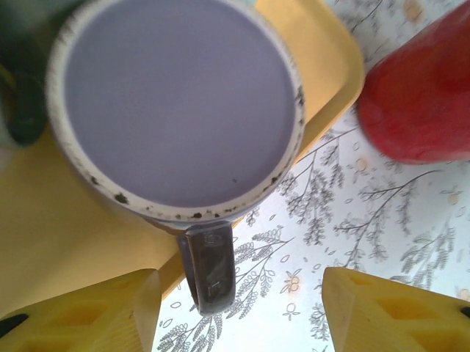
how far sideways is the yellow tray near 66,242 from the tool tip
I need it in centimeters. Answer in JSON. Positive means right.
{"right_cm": -9.0}

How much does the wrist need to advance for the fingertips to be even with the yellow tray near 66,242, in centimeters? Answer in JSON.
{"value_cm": 4.6}

